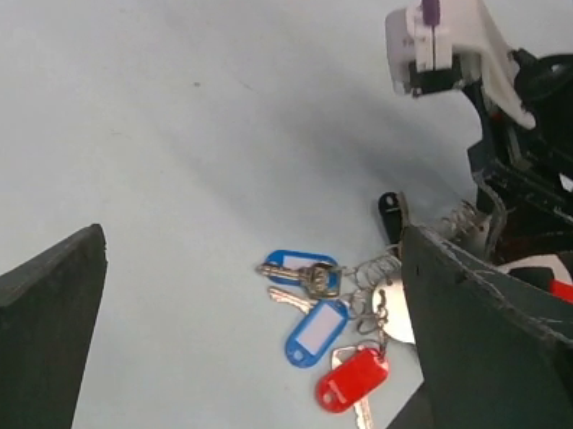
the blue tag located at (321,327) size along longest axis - 48 millimeters
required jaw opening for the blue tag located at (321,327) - 23 millimeters
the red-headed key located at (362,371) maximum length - 47 millimeters
